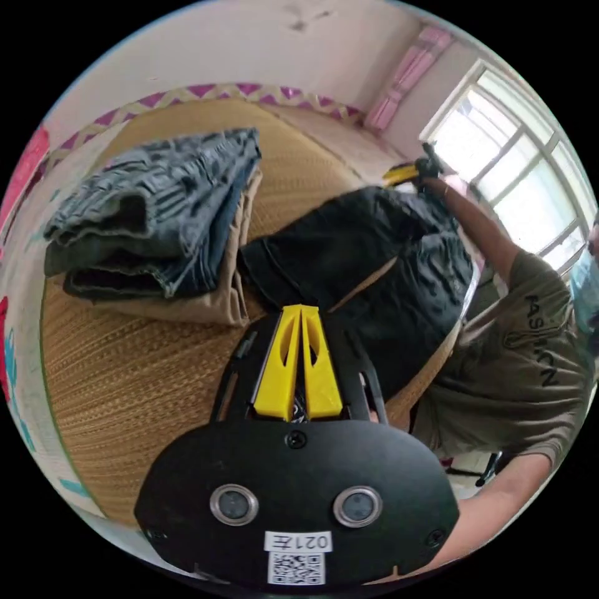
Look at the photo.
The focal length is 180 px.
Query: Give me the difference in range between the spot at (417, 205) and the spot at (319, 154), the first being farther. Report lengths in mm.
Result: 139 mm
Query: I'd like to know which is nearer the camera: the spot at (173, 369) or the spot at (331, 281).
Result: the spot at (173, 369)
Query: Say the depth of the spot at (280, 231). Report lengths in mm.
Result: 466 mm
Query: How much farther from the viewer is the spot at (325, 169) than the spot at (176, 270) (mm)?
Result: 481 mm
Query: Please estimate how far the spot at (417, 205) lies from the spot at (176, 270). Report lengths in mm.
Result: 1311 mm
